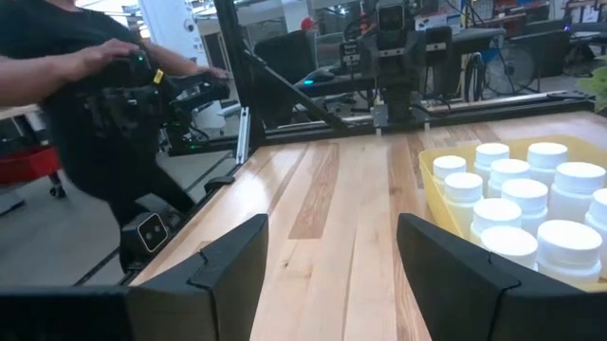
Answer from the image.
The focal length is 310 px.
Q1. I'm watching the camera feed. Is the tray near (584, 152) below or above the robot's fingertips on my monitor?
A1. Above

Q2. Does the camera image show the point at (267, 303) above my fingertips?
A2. Nope

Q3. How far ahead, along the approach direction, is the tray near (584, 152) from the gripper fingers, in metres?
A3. 0.248 metres

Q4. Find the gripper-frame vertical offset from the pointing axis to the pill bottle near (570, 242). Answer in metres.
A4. 0.065 metres down

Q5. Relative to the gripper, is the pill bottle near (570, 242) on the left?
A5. Nope

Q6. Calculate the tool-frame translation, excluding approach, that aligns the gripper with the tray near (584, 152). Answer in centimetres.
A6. 31.6 centimetres right; 4.8 centimetres down

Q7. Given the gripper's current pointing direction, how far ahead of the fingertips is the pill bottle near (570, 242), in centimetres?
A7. 8.8 centimetres

